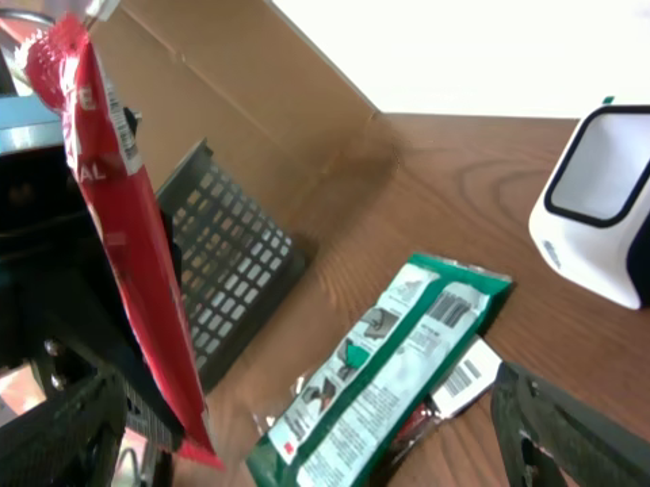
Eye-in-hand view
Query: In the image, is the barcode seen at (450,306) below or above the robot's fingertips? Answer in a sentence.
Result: The barcode seen at (450,306) appears above the robot's fingertips in the image.
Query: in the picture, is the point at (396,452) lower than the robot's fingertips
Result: Yep.
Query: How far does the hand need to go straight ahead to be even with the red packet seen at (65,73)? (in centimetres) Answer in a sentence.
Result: The axial distance from the jaws to the red packet seen at (65,73) is 4.2 cm.
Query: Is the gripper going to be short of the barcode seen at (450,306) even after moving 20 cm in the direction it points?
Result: Yep.
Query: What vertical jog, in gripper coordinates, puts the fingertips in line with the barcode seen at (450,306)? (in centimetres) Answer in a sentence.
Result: The up/down move of the end effector in its own frame that lines it up with the barcode seen at (450,306) is 15.5 cm down.
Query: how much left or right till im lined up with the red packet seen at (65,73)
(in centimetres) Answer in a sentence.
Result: The arm's lateral step to align the jaws with the red packet seen at (65,73) is 5.8 cm left.
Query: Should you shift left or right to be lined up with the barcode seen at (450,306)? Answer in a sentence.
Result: In this image, the barcode seen at (450,306) sits on the gripper's right.
